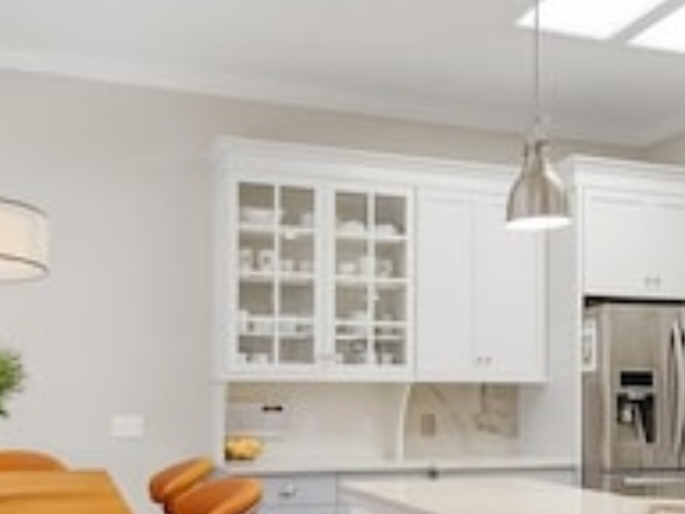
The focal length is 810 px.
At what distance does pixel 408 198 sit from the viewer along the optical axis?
15.6ft

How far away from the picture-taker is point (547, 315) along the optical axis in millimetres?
4930

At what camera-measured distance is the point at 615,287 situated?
4774 millimetres

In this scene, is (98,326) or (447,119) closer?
(98,326)

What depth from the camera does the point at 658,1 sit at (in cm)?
389

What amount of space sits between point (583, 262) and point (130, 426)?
8.94 ft

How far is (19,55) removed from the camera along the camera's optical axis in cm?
438

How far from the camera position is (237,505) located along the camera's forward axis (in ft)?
8.05

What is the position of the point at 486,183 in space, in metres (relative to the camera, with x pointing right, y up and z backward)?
(0.84, 0.38, -4.92)

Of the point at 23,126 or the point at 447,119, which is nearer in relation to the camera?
the point at 23,126

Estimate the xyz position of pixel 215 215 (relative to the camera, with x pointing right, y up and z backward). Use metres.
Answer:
(-0.71, 0.19, -4.59)

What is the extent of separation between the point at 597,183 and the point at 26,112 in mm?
3177

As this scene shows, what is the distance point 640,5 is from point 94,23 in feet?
8.37

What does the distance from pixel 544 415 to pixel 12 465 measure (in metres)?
3.01

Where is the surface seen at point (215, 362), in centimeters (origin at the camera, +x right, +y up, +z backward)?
(-70, -61, -443)

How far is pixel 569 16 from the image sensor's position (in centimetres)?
404

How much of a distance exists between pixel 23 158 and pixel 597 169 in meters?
3.17

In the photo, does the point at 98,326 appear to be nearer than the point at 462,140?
Yes

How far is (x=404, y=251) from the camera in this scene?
4.72 m

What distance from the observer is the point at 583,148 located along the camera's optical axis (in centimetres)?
559

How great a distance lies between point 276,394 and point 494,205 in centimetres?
170
